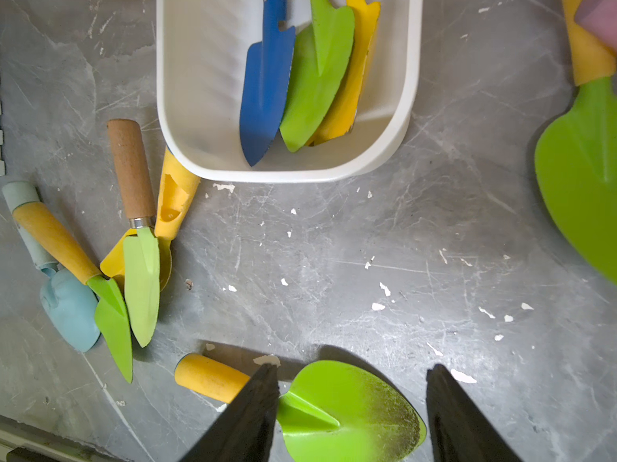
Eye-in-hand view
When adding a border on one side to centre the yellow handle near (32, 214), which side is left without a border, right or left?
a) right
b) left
a
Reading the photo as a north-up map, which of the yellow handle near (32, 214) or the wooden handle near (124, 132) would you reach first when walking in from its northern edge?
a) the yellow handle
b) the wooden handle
b
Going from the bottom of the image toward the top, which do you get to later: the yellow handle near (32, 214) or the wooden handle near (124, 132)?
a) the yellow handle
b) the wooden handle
b
